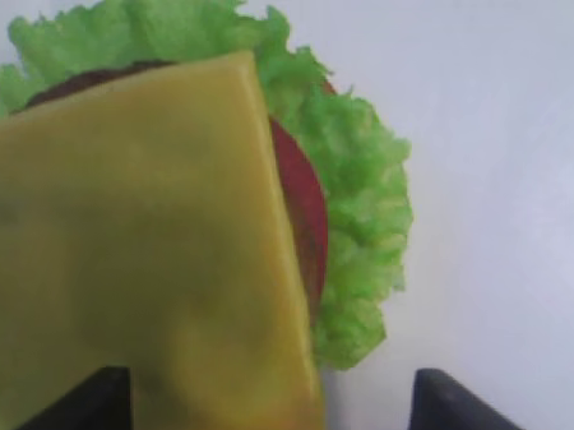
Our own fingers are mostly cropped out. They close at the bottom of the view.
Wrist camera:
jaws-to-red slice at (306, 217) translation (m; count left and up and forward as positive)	(-0.008, 0.032, 0.028)
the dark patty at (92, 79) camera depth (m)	0.138
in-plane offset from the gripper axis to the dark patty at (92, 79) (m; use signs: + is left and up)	(0.039, 0.060)
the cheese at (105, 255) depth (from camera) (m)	0.136
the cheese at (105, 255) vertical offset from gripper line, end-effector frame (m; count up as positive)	0.025
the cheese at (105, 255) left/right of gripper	left
